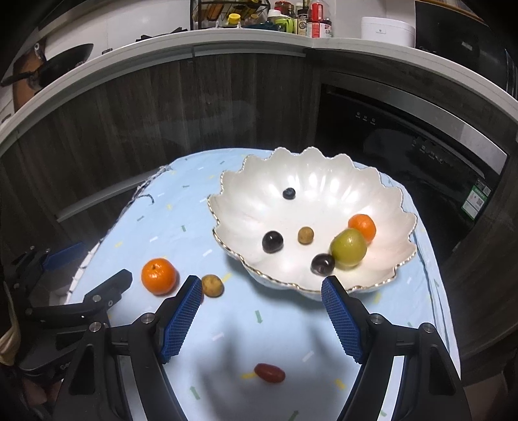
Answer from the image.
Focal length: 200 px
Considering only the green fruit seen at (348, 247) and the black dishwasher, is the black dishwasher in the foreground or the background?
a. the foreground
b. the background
b

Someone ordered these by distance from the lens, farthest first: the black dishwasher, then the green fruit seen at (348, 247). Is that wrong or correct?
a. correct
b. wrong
a

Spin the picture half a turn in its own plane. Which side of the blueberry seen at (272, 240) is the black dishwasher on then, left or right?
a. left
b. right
a

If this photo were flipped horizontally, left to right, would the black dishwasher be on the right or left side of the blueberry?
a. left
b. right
a

